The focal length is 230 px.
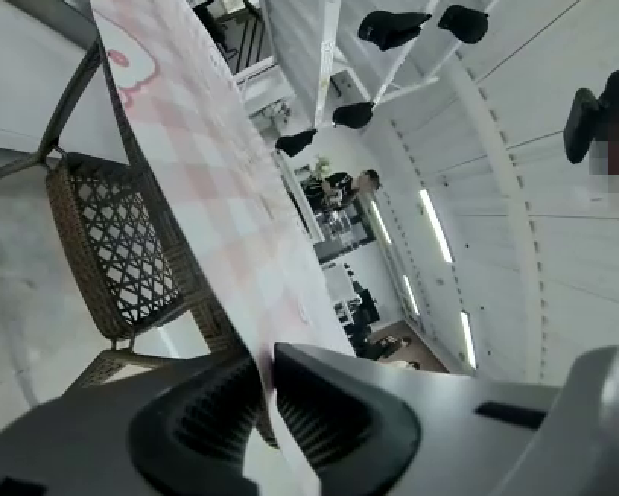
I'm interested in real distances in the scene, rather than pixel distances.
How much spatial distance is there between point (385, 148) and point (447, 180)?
1.64 metres

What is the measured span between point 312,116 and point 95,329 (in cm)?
137.7

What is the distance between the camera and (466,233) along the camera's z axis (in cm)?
321.9

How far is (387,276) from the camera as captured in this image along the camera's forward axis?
18.236 ft

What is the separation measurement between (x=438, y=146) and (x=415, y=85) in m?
1.96

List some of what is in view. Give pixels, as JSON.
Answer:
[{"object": "thin fabric", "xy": [213, 184]}]

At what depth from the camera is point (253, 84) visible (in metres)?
1.33

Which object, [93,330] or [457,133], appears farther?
[457,133]

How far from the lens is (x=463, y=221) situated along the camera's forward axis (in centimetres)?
318.6

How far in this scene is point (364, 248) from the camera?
5388mm

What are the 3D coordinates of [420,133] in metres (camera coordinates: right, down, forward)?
(1.726, -1.669, 3.155)

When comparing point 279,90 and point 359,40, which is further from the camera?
point 279,90

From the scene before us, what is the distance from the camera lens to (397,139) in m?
3.79

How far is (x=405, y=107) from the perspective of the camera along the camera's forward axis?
10.227ft

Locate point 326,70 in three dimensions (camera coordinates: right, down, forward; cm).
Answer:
(8.9, -65.3, 72.4)

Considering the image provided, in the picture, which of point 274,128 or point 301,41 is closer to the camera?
point 301,41

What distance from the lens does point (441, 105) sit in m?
2.45

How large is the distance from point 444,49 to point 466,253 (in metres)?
3.17
